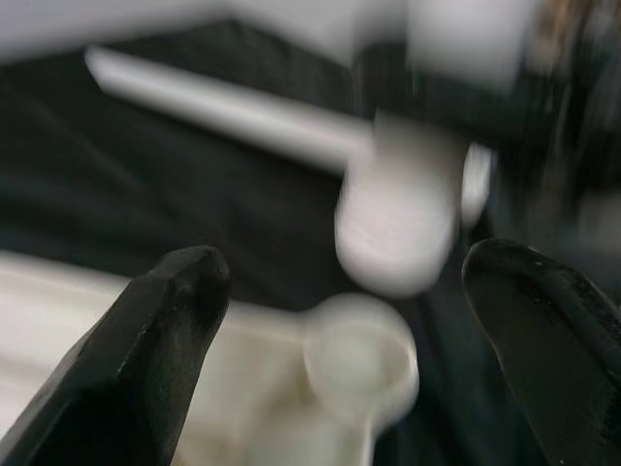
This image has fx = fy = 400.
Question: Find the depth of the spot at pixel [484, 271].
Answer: around 9.4 centimetres

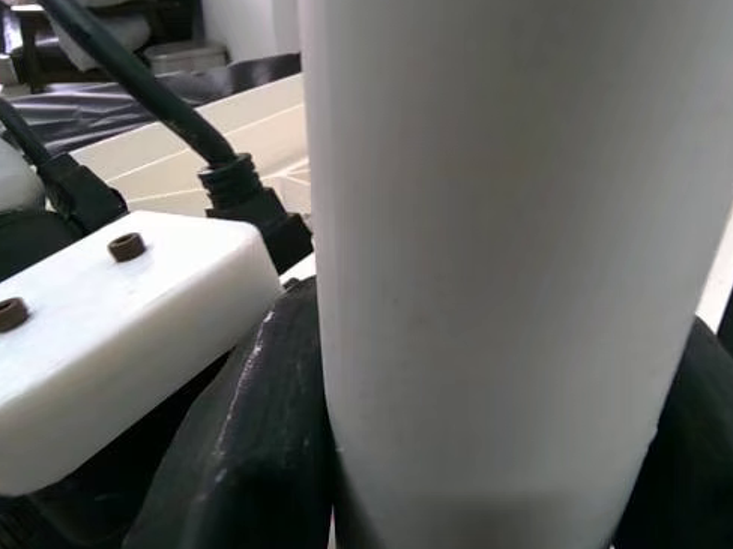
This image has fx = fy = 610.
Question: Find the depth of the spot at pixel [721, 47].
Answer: around 4.4 centimetres

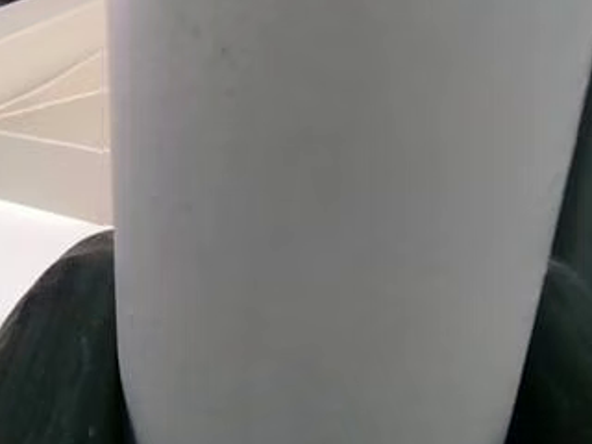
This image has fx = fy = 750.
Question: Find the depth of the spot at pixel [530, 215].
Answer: around 5.8 centimetres

